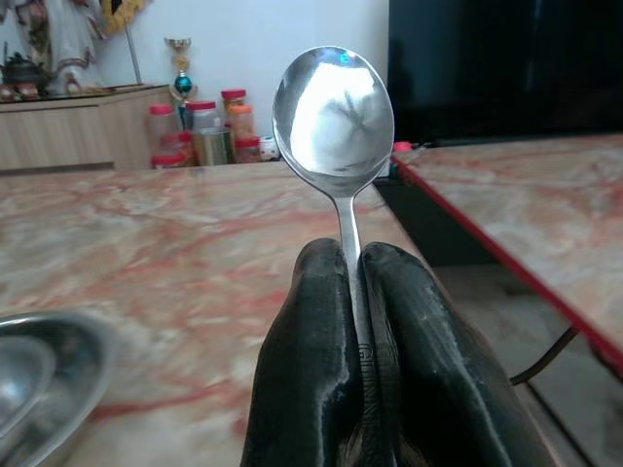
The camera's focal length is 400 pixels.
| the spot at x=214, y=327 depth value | 33.6 cm |
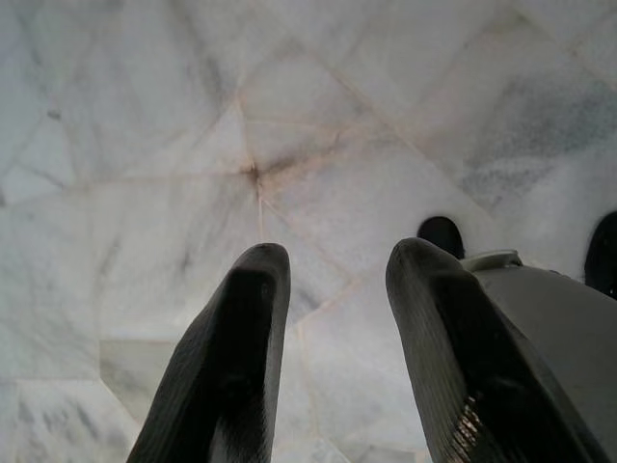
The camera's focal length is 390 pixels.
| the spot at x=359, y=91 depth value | 65.2 cm |
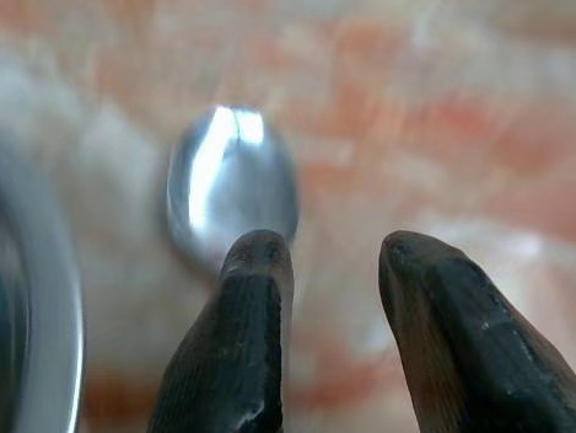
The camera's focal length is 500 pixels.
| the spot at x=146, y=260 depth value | 13.1 cm |
